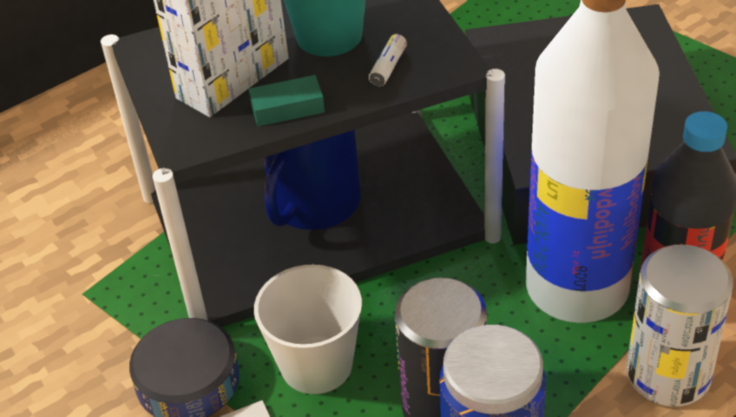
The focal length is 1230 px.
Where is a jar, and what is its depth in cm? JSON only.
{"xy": [492, 374], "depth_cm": 81.0}
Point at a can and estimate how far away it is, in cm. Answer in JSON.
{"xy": [184, 368], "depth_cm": 96.7}
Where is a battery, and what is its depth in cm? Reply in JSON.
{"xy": [387, 60], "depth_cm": 96.1}
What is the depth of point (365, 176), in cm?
114.1
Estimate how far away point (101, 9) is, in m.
1.356
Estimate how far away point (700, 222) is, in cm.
92.6
